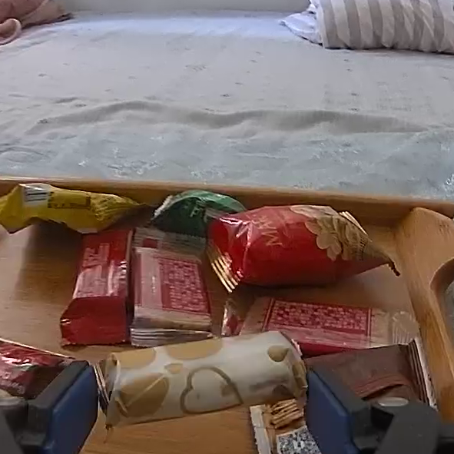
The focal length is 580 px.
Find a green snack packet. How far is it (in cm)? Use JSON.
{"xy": [188, 212], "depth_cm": 30.6}
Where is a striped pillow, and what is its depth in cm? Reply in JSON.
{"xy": [435, 4], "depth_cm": 100.9}
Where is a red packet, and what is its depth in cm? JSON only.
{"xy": [94, 319], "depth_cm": 24.7}
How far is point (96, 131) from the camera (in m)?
0.526
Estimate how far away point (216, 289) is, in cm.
27.7
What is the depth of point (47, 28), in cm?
138.9
